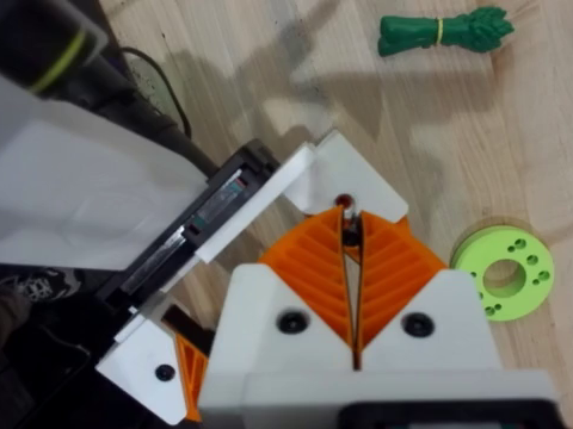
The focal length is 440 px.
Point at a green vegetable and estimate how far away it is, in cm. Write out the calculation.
Position in the image: (445, 30)
Edges: (380, 33), (514, 28)
Size in pixels = sqrt((514 - 380)^2 + (33 - 28)^2) = 134 px
Actual size ≈ 9.9 cm
Distance from the camera = focal length * actual size / size in pixels = 440 * 9.9 / 134 = 32.5 cm
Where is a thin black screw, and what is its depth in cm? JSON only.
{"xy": [349, 223], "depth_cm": 18.6}
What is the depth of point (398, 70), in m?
0.36
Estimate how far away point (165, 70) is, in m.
0.37
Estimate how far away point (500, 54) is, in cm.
35.5
